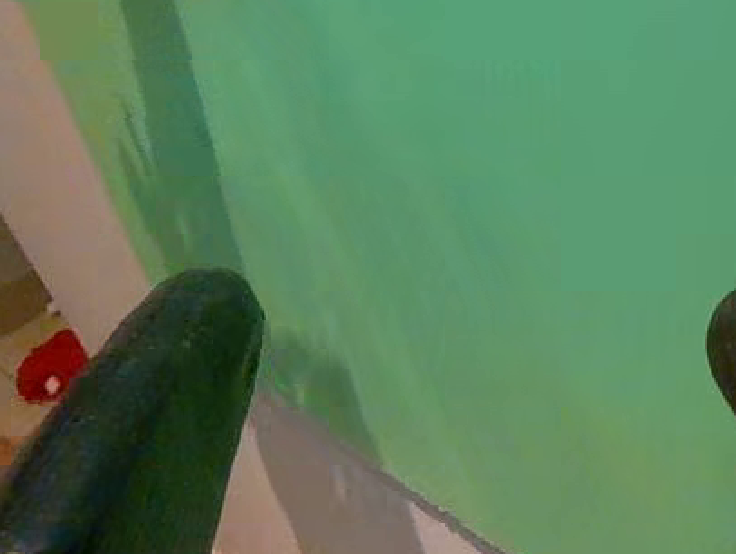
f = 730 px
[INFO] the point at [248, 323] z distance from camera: 9.8 cm
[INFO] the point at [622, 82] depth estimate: 13.8 cm
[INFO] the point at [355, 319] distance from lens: 27.2 cm
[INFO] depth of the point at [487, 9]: 15.3 cm
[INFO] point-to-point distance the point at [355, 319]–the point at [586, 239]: 12.1 cm
